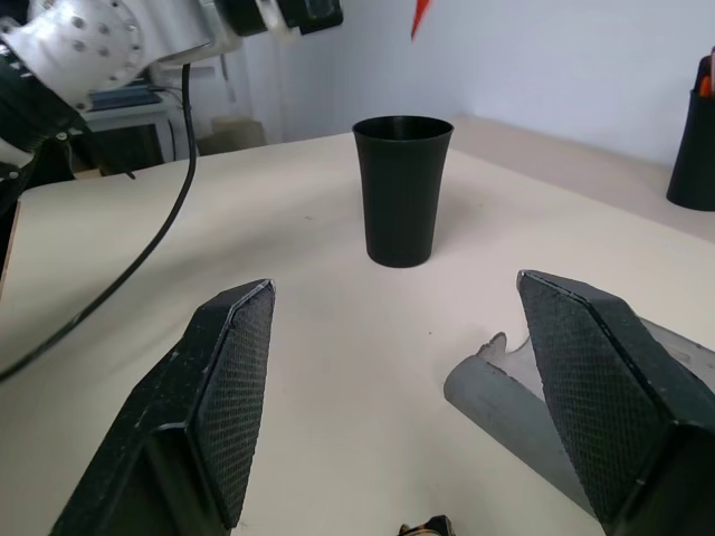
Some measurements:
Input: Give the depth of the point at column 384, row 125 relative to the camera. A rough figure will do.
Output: Somewhere near 39 cm.
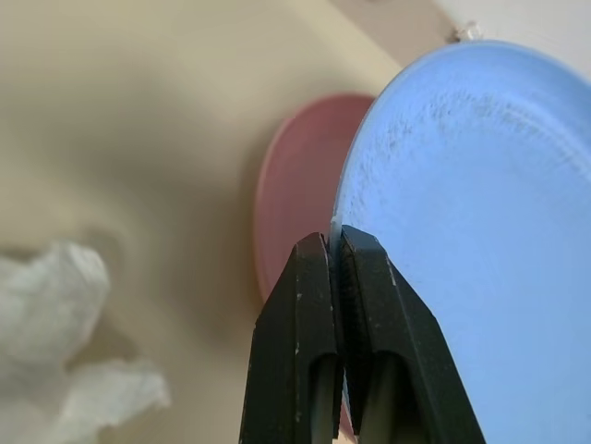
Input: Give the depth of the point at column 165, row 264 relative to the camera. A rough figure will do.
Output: Somewhere near 14 cm.
